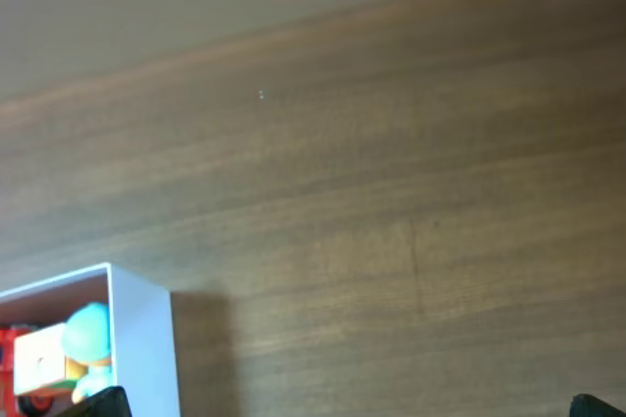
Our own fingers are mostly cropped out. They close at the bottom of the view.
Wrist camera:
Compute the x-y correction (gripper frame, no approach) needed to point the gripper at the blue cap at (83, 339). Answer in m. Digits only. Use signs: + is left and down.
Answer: [0.215, 0.139]
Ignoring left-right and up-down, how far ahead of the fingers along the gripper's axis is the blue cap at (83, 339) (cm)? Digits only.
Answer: 21.2
